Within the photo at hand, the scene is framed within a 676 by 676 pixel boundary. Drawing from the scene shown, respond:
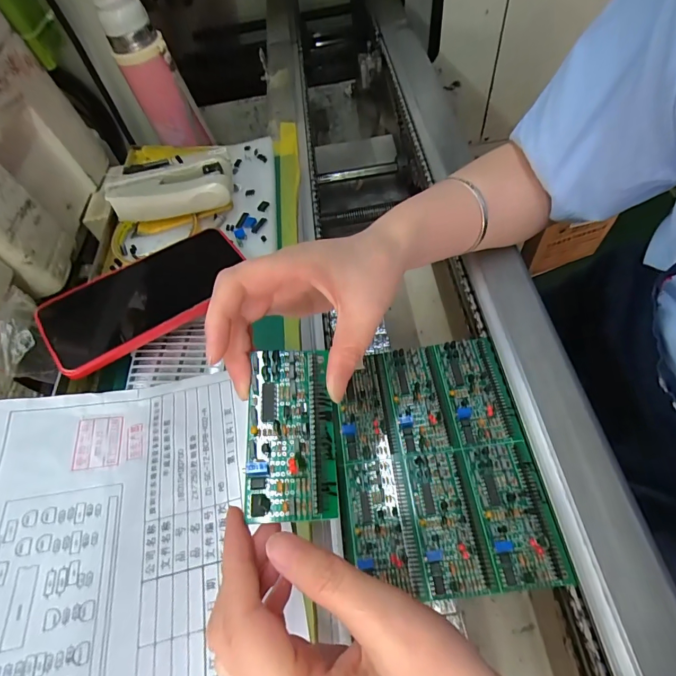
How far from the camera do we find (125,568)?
0.232 metres

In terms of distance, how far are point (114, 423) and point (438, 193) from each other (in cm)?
28.6

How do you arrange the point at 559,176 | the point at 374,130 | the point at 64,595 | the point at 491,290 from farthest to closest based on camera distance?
the point at 374,130
the point at 491,290
the point at 559,176
the point at 64,595

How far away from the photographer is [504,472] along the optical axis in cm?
25.9

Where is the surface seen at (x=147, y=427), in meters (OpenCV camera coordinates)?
(-0.138, 0.065, 0.286)

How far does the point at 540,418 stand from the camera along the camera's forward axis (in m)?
0.262

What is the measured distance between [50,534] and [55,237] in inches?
13.44

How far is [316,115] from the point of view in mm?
625

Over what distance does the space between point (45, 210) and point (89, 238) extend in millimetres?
92

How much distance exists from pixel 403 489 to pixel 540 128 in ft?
0.889

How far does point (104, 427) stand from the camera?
0.928 ft

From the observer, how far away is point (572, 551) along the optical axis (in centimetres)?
23.3

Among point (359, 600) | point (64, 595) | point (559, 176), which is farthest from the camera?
point (559, 176)

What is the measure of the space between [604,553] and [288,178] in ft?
1.358

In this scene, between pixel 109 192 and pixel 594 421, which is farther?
pixel 109 192

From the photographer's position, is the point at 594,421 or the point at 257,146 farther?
the point at 257,146

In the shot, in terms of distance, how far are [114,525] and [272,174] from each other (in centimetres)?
34.4

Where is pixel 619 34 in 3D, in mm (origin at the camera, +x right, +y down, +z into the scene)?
(154, -166, 218)

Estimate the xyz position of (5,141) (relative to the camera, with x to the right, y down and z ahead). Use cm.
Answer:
(-33.1, -19.5, 39.6)

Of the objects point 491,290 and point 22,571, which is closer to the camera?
point 22,571

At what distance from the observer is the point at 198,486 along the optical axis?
0.856ft

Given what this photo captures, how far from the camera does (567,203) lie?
29.3 centimetres

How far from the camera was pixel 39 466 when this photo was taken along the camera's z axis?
0.259m
